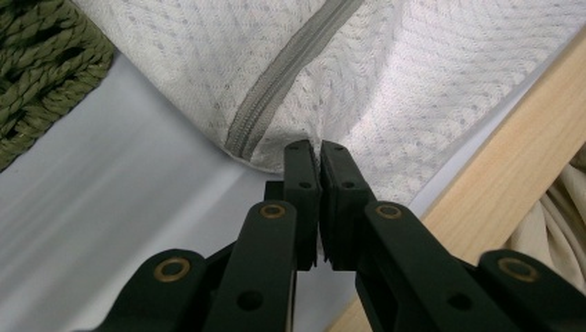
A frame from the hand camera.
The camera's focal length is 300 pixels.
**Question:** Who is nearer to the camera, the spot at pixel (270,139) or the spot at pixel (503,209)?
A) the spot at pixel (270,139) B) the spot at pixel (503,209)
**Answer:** A

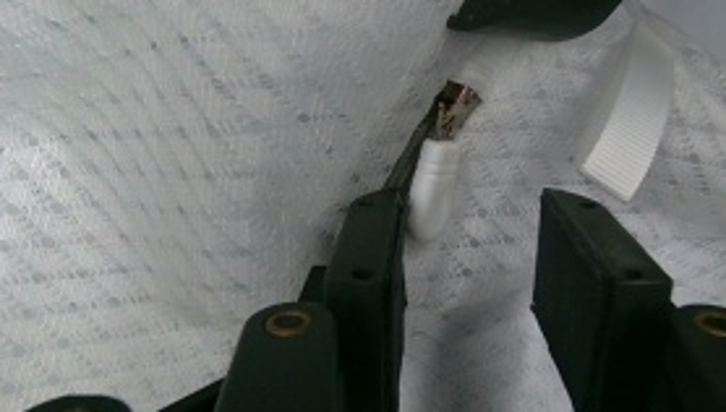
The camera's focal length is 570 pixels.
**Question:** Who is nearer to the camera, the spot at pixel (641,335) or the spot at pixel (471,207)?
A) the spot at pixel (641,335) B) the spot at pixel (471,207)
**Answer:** A

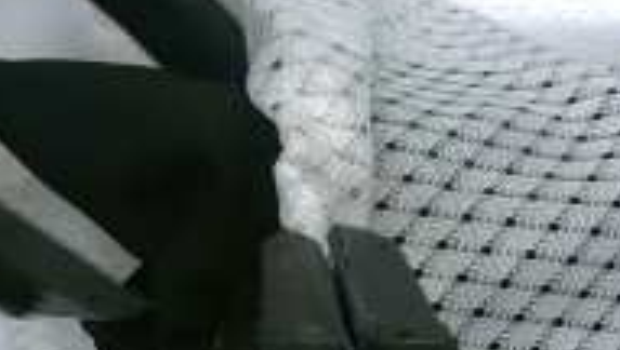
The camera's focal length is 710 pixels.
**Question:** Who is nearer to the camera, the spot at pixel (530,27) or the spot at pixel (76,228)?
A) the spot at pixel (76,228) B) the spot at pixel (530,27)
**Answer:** A

